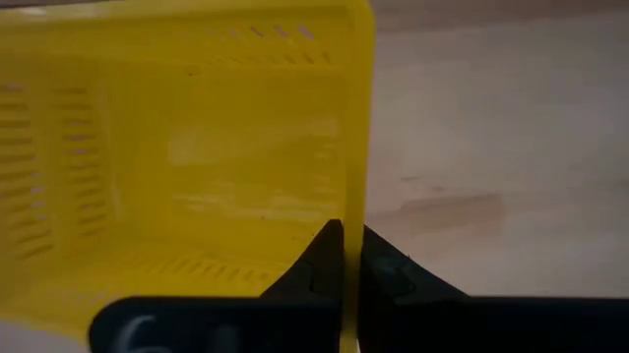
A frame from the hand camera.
Query: distance between the spot at (x=87, y=216) and the spot at (x=509, y=212)? In centimetres, please. Round it. Don't use digits.
Result: Twenty-eight centimetres.
Query: How far apart are the yellow basket at (x=186, y=147) and the spot at (x=443, y=210) in real space, point to point? In centimetres, please. Round it. Don't use digits.
Result: Eighteen centimetres.
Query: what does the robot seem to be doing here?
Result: It seems to be handling or reaching for the yellow basket at its rim.
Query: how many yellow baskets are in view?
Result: just one
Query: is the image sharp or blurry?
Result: blurry and fairly dim
